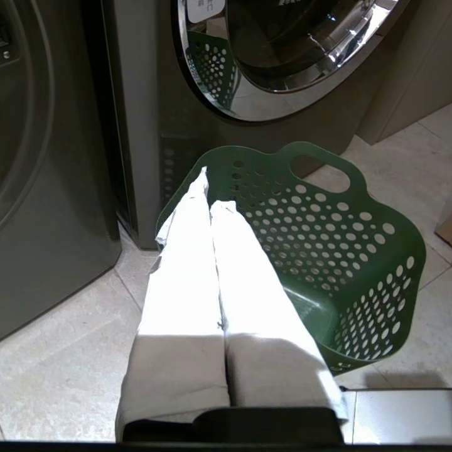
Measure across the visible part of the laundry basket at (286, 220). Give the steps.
True size ≈ 40.8 cm
Edges: (206, 152), (410, 326)
Size in the image = √((410 − 206)² + (326 − 152)²) = 268 px
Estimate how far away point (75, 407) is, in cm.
75.8
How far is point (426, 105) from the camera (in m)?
1.104
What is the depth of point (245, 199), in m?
0.794
